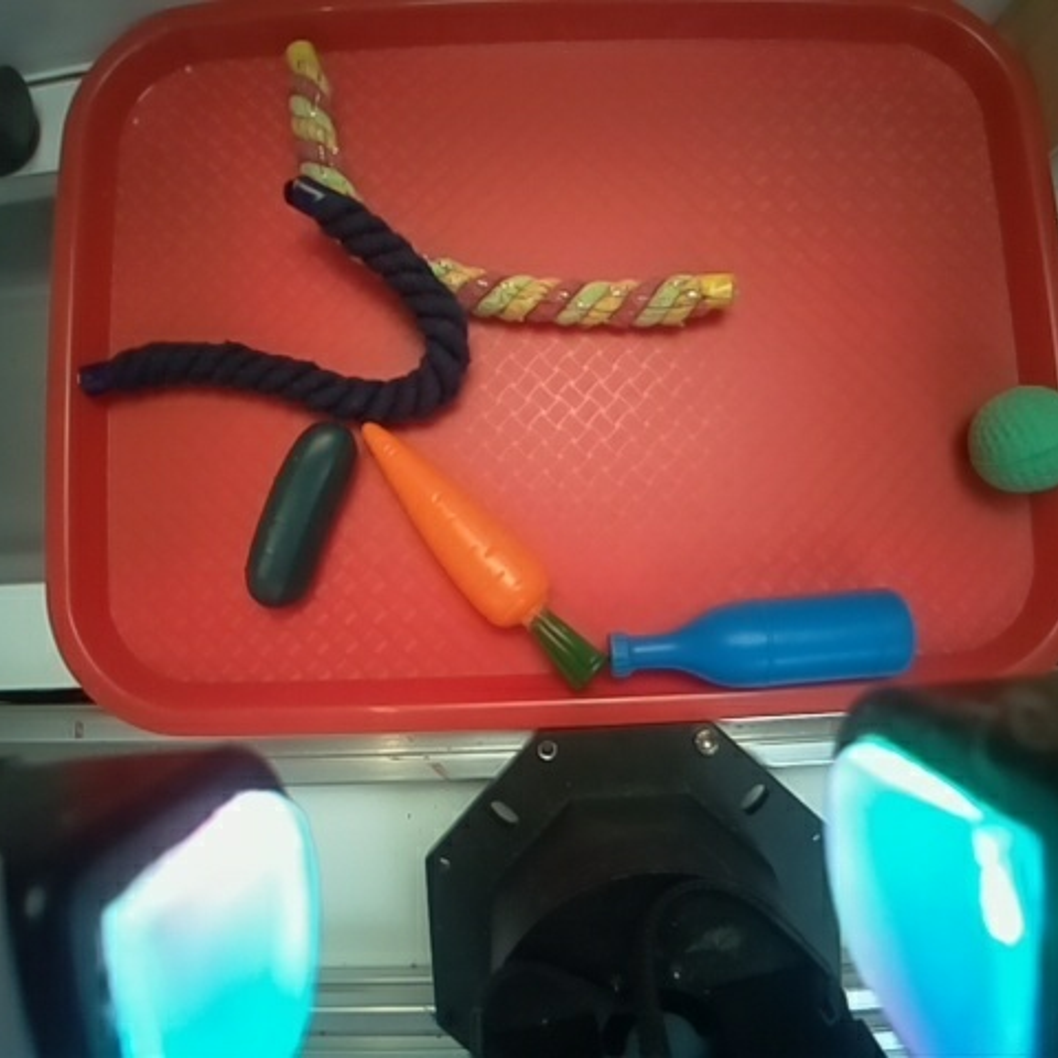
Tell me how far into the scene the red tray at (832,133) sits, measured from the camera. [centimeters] 29.6 centimeters
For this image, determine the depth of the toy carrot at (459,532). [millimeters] 261 millimeters
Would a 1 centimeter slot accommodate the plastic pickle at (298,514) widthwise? nope
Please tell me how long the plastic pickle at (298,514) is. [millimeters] 71 millimeters
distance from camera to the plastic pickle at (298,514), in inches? 10.2 inches
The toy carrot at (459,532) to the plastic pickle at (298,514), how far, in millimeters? 59 millimeters
